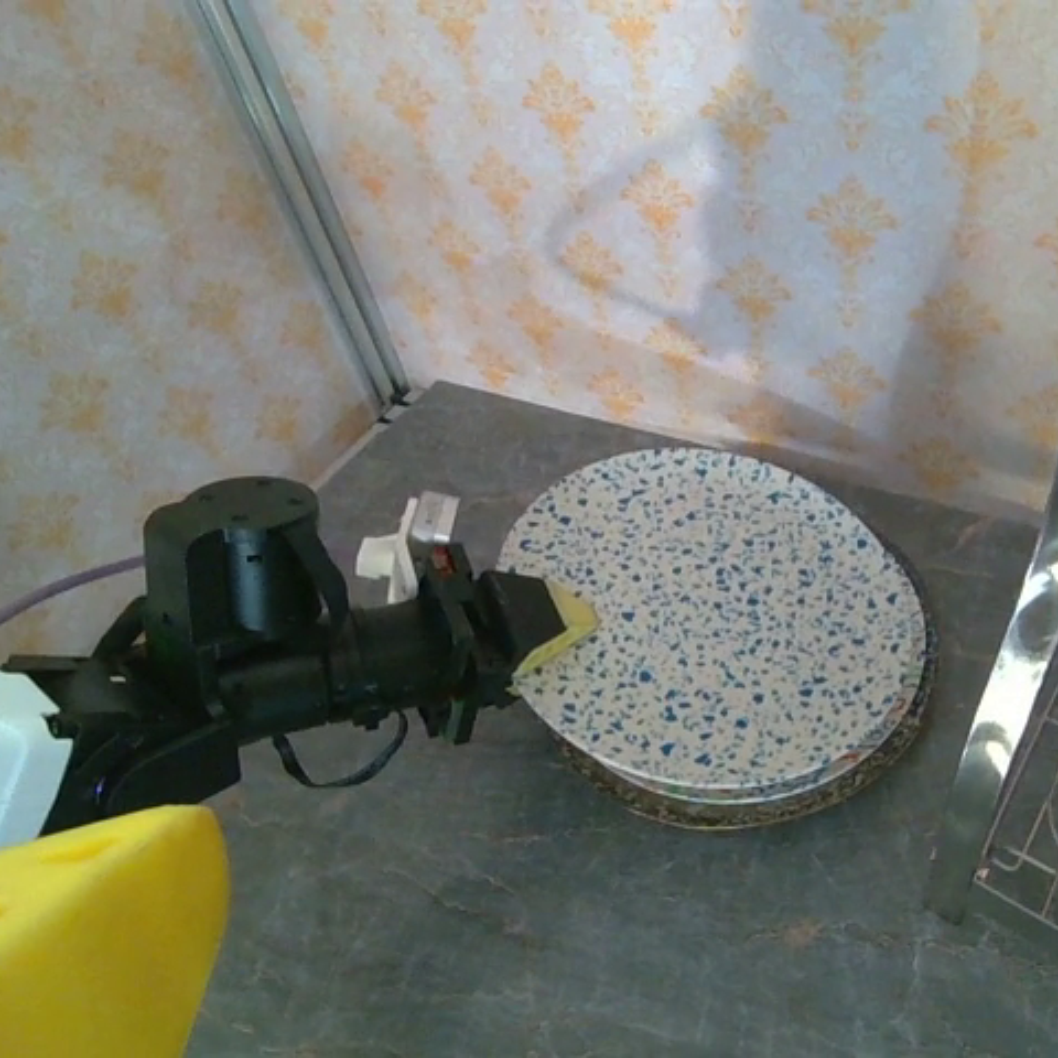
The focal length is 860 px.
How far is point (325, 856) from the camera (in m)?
0.534
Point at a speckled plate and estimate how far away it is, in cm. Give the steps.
Position in the image: (761, 651)
Edges: (577, 646), (920, 597)
Size in the image = sqrt((920 - 577)^2 + (646 - 597)^2) = 346 px
Physical size ≈ 21.6 cm
Depth = focal length * physical size / size in the image = 860 * 21.6 / 346 = 53.7 cm
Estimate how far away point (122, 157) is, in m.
0.637
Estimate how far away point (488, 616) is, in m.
0.474
